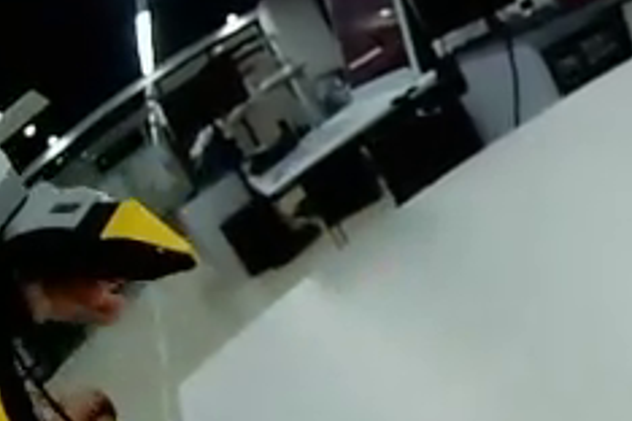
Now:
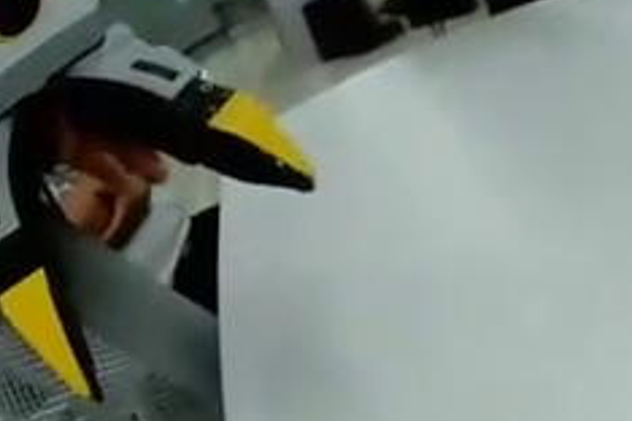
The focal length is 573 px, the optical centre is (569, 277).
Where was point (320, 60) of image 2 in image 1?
[248, 276]
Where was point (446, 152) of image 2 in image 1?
[353, 361]
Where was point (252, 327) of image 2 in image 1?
out of view
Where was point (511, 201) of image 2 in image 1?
[405, 391]
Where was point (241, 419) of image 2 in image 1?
out of view
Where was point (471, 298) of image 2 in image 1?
out of view
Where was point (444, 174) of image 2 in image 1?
[353, 380]
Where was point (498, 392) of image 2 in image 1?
out of view
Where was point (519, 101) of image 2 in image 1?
[403, 302]
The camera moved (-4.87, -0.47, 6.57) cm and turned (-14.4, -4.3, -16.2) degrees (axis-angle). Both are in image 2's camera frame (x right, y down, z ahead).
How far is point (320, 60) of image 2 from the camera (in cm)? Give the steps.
Match in image 1: (248, 276)
Lens distortion: too large to triangulate
Estimated depth ~ 335.2 cm
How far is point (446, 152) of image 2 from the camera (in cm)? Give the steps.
Match in image 1: (353, 361)
Lens distortion: too large to triangulate
Estimated depth ~ 32.4 cm
